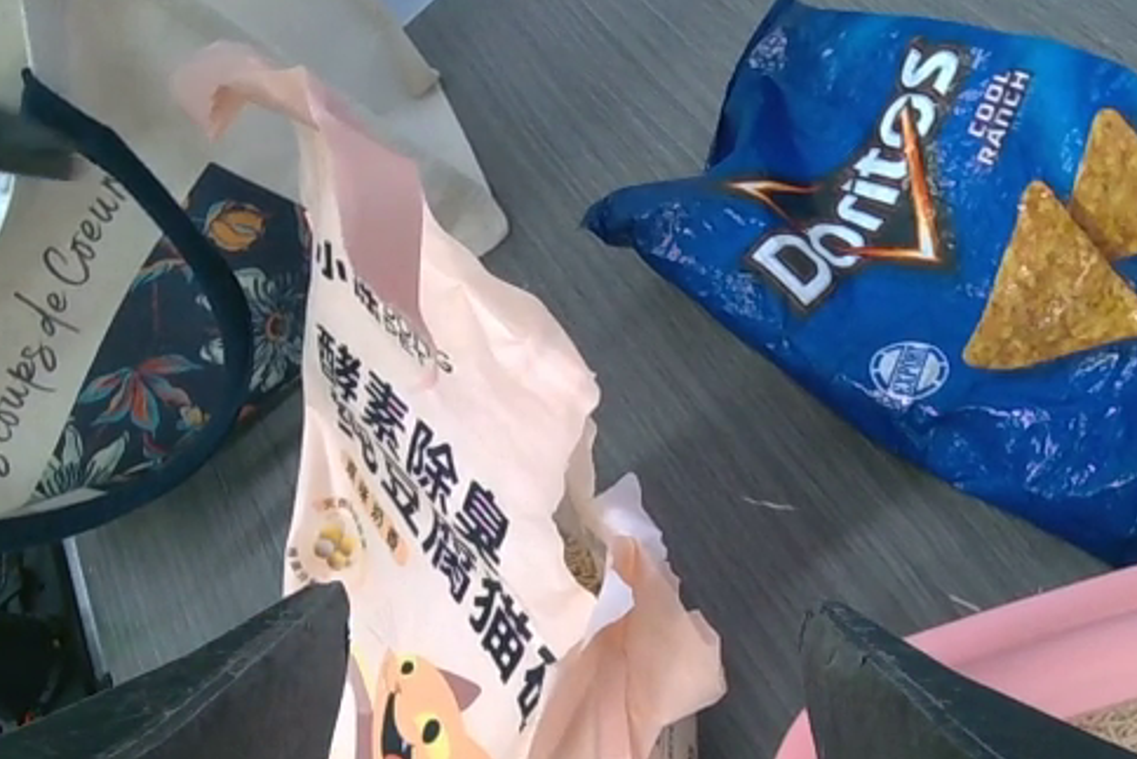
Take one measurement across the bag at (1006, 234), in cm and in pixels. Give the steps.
True span ≈ 16.4 cm
Edges: (899, 452), (1093, 58)
Span in the image = √((1093 − 899)² + (452 − 58)²) = 439 px
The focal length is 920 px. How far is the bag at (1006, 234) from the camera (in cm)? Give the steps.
Distance from the camera = focal length × true span ÷ span in the image = 920 × 16.4 ÷ 439 = 34.4 cm
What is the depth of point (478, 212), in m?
0.508
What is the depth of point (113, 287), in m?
0.424
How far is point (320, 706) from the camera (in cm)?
13.8
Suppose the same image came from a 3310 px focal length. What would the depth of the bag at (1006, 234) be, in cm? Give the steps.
Distance from the camera = focal length × true span ÷ span in the image = 3310 × 16.4 ÷ 439 = 123.7 cm
